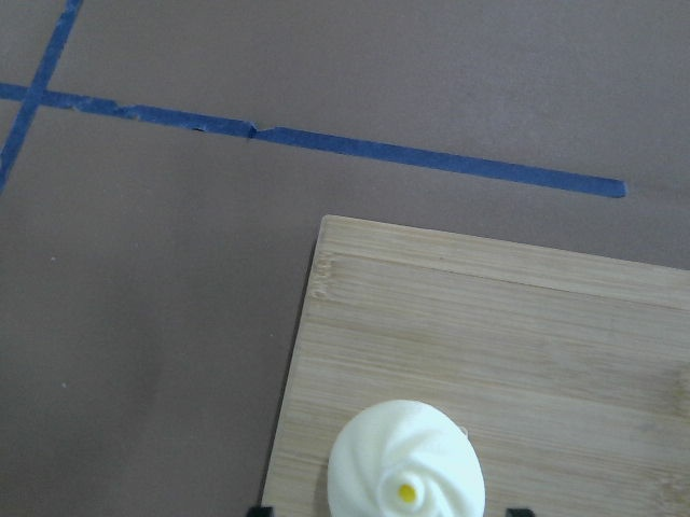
From the viewpoint of this photo, the spot at (159, 333) is 24.0 cm away.
The distance between the lens and the spot at (373, 183) is 26.0 cm.
The depth of the spot at (290, 463) is 20.9 cm.
The estimated depth of the spot at (664, 223) from the camera is 25.0 cm.
Of the spot at (670, 270) and the spot at (388, 84), the camera is closer to the spot at (670, 270).
The image puts the spot at (168, 44) at a depth of 28.7 cm.
